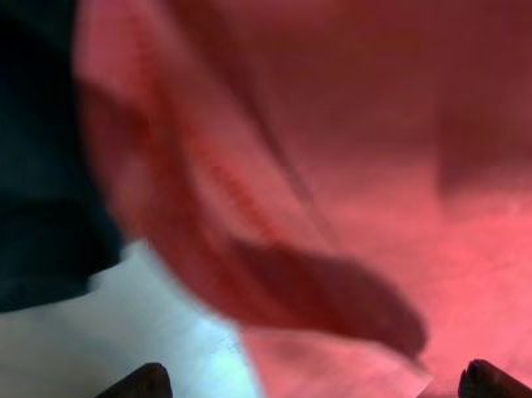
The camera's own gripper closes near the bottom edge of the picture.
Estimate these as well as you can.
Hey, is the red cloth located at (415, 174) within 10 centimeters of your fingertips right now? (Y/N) Y
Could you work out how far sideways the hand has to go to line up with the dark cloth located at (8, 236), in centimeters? Something like 8.8 centimeters to the left.
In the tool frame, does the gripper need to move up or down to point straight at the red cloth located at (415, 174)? You'd move up.
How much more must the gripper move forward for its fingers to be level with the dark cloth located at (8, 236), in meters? 0.038 meters.
